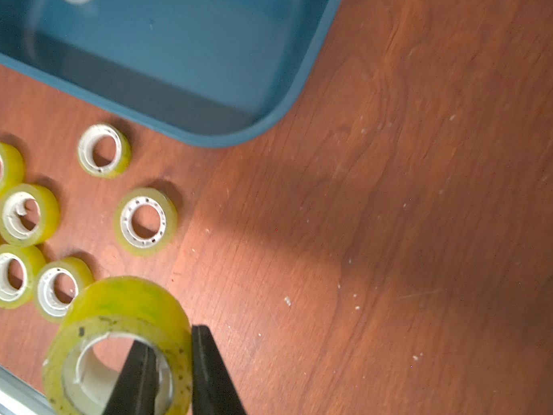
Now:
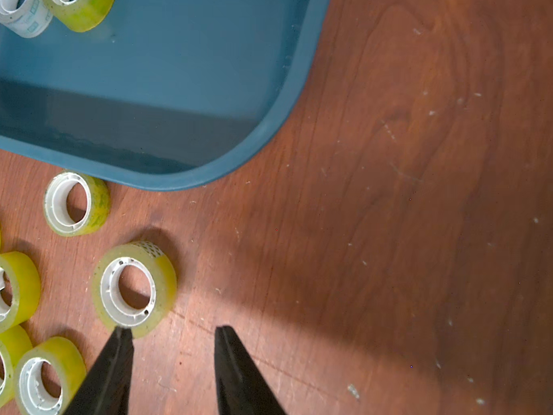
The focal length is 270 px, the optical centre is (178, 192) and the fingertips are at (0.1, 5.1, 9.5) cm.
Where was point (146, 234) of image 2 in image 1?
[158, 184]
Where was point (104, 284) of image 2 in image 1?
[123, 216]
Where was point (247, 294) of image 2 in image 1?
[228, 235]
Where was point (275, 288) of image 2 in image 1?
[248, 232]
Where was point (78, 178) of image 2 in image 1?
[109, 131]
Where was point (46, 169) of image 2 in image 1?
[75, 120]
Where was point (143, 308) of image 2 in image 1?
[151, 237]
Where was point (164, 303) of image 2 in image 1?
[170, 233]
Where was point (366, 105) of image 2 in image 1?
[326, 118]
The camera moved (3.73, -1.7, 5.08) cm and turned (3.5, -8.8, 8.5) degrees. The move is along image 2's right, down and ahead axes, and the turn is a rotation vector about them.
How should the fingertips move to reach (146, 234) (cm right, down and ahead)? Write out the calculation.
In image 1: (158, 184)
Lens distortion: small
Corrected for the turn = (158, 184) rotated by (-3.5, 8.8, -8.5) degrees = (200, 200)
Shift in x = 200 - 146 = 54 px
Pixels from centre = 200 - 178 = 22 px
Depth = (focal length * move right - pixels from centre * move ahead) / shift = (270 * 3.73 - 22 * 5.08) / 54 = (1007.1 - 111.76) / 54 = 895.34 / 54 = 16.6 cm
Right of the camera ≈ -2.0 cm
Down from the camera ≈ 2.4 cm
From the fingertips = (right, down, depth) - fingertips = (-2.0, 2.4, 16.6) - (0.1, 5.1, 9.5) = (-2.1, -2.7, 7.1) cm
If I closed now, would that point be between the fingertips? no
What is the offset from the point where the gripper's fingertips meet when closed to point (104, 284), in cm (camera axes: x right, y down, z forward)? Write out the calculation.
In image 1: (123, 216)
Lens distortion: small
Corrected for the turn = (123, 216) rotated by (-3.5, 8.8, -8.5) degrees = (170, 237)
Shift in x = 170 - 104 = 66 px
Pixels from centre = 170 - 178 = -8 px
Depth = (focal length * move right - pixels from centre * move ahead) / shift = (270 * 3.73 - (-8) * 5.08) / 66 = (1007.1 - (-40.64)) / 66 = 1047.74 / 66 = 15.9 cm
Right of the camera ≈ -4.4 cm
Down from the camera ≈ 5.1 cm
From the fingertips = (right, down, depth) - fingertips = (-4.4, 5.1, 15.9) - (0.1, 5.1, 9.5) = (-4.5, 0.0, 6.4) cm
If I closed now, would that point be between the fingertips? no
